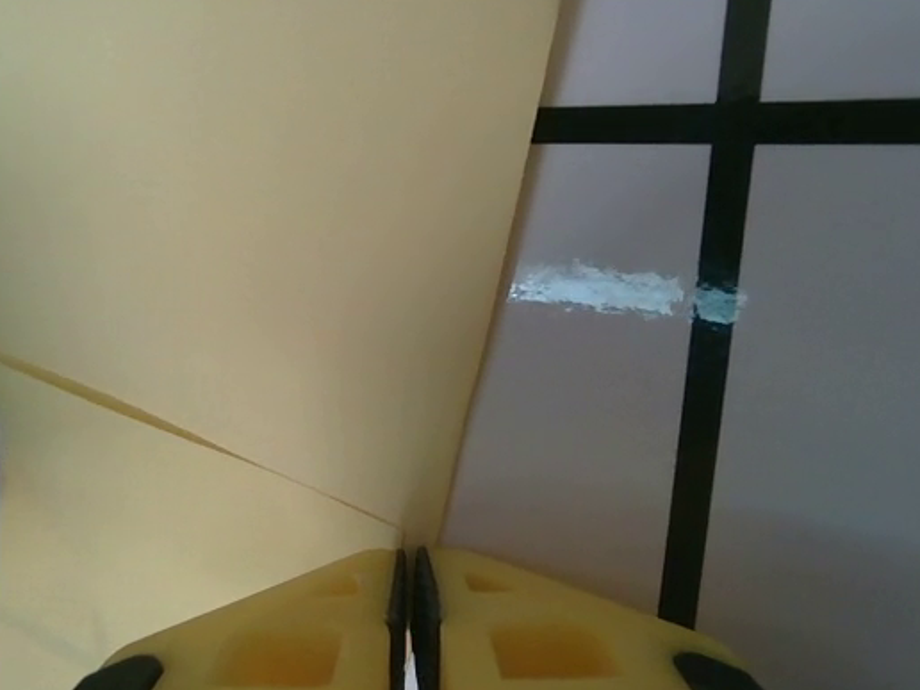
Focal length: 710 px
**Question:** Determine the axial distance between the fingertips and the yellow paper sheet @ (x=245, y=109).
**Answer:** Around 3.4 cm forward.

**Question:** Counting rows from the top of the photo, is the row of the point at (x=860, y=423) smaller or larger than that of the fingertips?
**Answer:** The row number is smaller for the point at (x=860, y=423).

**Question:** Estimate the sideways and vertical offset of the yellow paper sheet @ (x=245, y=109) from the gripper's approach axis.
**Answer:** The gripper should go 2.4 cm to the left and 5.5 cm up.

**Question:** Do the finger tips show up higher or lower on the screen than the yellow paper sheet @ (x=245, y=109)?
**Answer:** The finger tips are lower in the photo.

